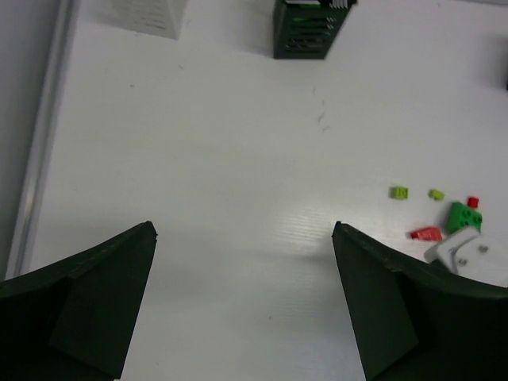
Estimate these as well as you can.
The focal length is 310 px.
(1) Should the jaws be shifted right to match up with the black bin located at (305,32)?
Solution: yep
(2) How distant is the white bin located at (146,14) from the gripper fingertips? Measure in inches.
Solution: 14.3
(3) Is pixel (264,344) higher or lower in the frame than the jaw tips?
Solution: lower
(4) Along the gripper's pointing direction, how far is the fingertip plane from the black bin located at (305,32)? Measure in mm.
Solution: 308
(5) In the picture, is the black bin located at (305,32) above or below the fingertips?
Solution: above
